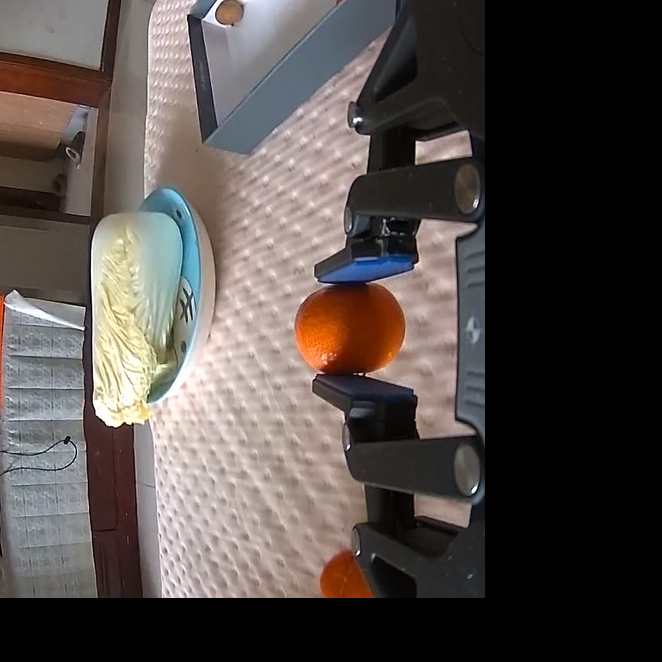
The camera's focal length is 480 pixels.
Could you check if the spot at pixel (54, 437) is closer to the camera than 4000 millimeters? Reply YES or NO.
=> YES.
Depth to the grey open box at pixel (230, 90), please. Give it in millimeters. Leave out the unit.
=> 390
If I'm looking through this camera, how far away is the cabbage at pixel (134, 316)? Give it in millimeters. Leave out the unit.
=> 409
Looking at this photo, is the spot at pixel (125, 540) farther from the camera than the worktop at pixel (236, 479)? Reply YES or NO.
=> YES.
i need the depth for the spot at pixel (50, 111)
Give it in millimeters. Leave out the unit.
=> 2886
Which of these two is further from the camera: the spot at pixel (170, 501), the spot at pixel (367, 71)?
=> spot at pixel (170, 501)
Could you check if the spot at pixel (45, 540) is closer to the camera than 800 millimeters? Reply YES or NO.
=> NO.
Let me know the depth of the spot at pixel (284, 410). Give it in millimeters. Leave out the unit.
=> 317
